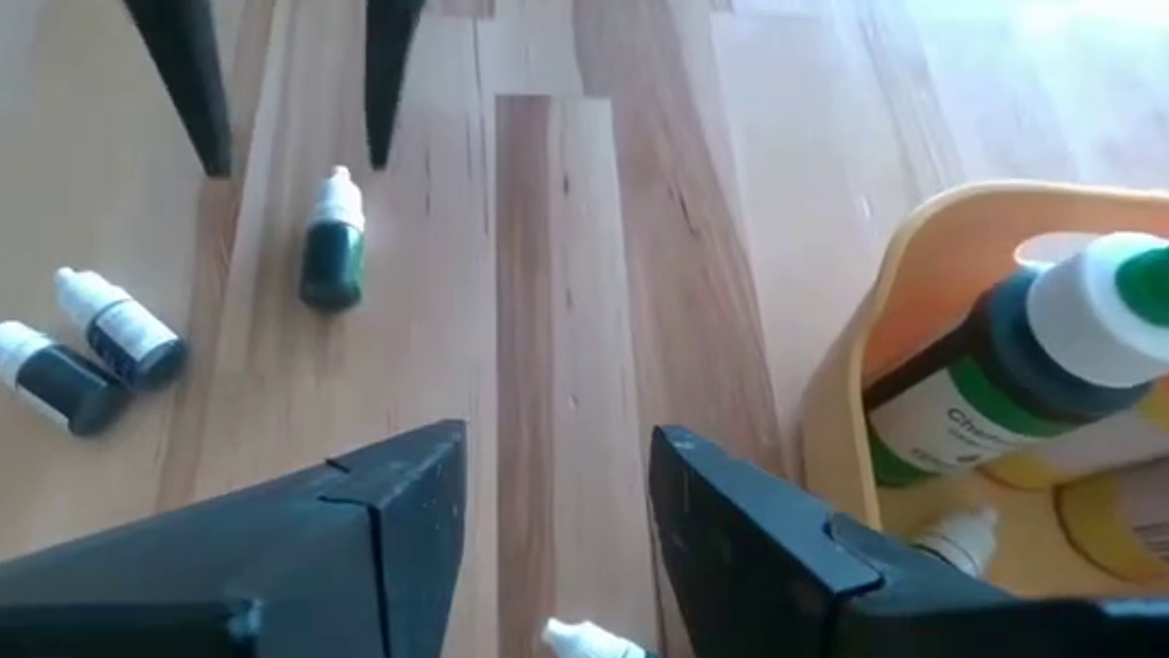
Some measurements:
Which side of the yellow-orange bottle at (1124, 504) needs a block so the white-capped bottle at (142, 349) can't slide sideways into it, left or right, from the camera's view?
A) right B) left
B
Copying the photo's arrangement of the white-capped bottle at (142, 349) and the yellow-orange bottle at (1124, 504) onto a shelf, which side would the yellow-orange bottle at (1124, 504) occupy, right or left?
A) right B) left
A
